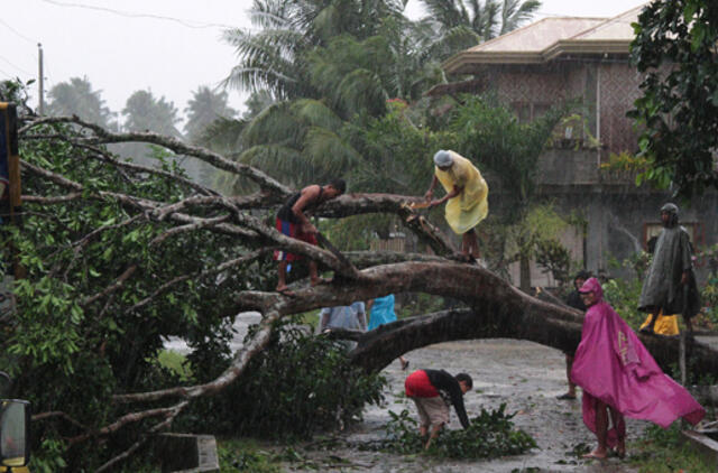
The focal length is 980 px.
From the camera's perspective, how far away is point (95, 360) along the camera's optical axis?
7.00m

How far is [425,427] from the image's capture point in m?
9.91

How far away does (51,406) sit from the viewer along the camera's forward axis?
679 centimetres

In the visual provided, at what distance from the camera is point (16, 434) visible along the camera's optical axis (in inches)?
143

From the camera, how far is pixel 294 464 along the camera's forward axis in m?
9.13

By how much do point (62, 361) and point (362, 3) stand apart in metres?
28.3

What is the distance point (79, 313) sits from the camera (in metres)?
6.27

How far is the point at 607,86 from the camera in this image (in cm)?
2533

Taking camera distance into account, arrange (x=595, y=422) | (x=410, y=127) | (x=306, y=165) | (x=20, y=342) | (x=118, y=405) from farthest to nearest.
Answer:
(x=306, y=165), (x=410, y=127), (x=595, y=422), (x=118, y=405), (x=20, y=342)

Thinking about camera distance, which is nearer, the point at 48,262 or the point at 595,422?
the point at 48,262

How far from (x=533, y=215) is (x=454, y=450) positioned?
45.9 ft

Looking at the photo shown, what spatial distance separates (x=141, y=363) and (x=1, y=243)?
10.8 ft

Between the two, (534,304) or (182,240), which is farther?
(534,304)

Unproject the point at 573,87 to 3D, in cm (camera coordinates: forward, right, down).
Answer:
(2616, 573, -397)

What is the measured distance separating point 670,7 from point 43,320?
546 cm

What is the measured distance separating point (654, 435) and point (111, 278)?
18.6 ft

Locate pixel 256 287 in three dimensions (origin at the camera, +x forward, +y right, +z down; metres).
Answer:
(10.76, -1.13, 0.56)

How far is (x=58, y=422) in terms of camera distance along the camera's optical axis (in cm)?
707

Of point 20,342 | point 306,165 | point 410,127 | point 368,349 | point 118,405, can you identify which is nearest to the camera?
point 20,342

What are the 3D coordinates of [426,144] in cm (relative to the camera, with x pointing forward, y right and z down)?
(2281, 158, -215)

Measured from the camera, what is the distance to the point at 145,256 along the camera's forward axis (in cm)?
715

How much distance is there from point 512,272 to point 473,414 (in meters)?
16.4

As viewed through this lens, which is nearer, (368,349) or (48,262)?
(48,262)
